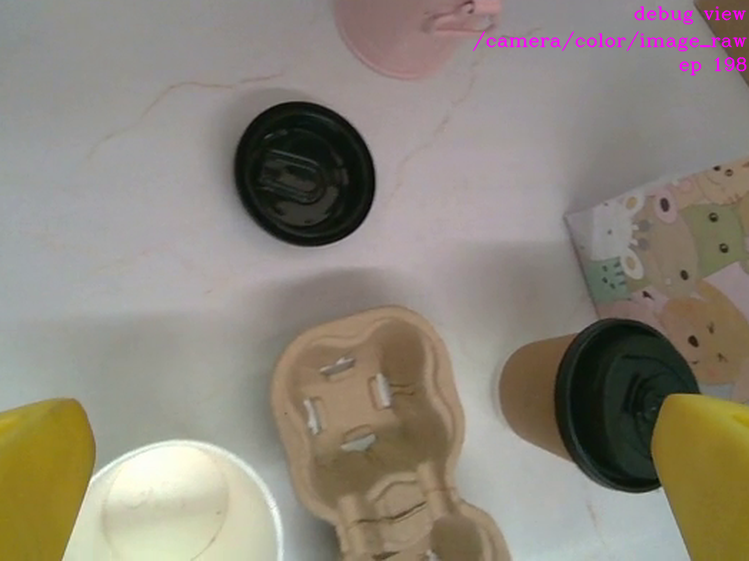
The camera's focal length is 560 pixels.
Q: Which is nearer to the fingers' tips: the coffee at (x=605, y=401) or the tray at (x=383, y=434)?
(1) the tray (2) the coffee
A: (2)
